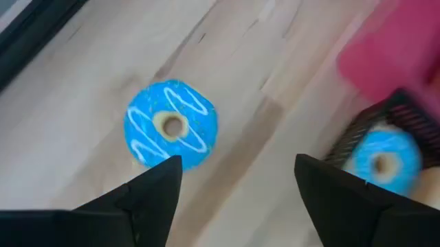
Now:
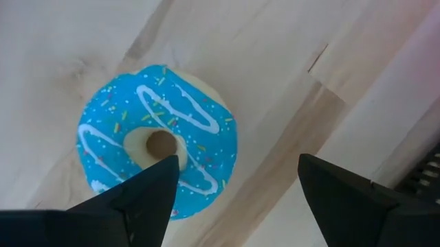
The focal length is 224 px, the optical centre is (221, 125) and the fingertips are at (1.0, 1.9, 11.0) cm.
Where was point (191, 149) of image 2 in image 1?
[191, 123]
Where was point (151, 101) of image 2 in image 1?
[171, 96]
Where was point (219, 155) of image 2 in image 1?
[207, 128]
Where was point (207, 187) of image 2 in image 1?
[200, 147]
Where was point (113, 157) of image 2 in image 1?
[146, 126]
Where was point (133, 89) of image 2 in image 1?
[162, 89]
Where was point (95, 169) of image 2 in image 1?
[134, 132]
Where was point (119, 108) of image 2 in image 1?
[153, 99]
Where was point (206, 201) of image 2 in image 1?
[200, 157]
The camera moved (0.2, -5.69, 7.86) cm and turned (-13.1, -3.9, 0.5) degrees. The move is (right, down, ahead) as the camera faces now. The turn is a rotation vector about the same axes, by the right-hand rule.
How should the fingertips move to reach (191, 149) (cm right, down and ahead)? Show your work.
Same point in image 1: (191, 123)
Lens distortion: small
Without the rotation = (191, 123) rotated by (13.1, 3.9, -0.5) degrees = (206, 71)
Parallax in y = 71 - 149 = -78 px
Pixels from centre = 71 - 125 = -54 px
Depth = (focal length × move down - pixels from centre × move ahead) / parallax = (224 × (-5.69) - (-54) × 7.86) / (-78) = (-1274.56 - (-424.44)) / (-78) = -850.12 / (-78) = 10.9 cm
Right of the camera = (x - centre x) × depth / focal length = (191 - 221) × 10.9 / 224 = -1.5 cm
Down from the camera = (y - centre y) × depth / focal length = (149 - 125) × 10.9 / 224 = 1.2 cm
Offset = (right, down, depth) - fingertips = (-1.5, 1.2, 10.9) - (1.0, 1.9, 11.0) = (-2.5, -0.7, -0.1) cm
Between the fingers? maybe
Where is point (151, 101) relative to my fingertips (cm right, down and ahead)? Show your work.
Same point in image 1: (171, 96)
Lens distortion: small
Without the rotation = (171, 96) rotated by (13.1, 3.9, -0.5) degrees = (184, 43)
Parallax in y = 43 - 101 = -58 px
Pixels from centre = 43 - 125 = -82 px
Depth = (focal length × move down - pixels from centre × move ahead) / parallax = (224 × (-5.69) - (-82) × 7.86) / (-58) = (-1274.56 - (-644.52)) / (-58) = -630.04 / (-58) = 10.9 cm
Right of the camera = (x - centre x) × depth / focal length = (151 - 221) × 10.9 / 224 = -3.4 cm
Down from the camera = (y - centre y) × depth / focal length = (101 - 125) × 10.9 / 224 = -1.2 cm
Offset = (right, down, depth) - fingertips = (-3.4, -1.2, 10.9) - (1.0, 1.9, 11.0) = (-4.4, -3.1, -0.1) cm
Between the fingers? no
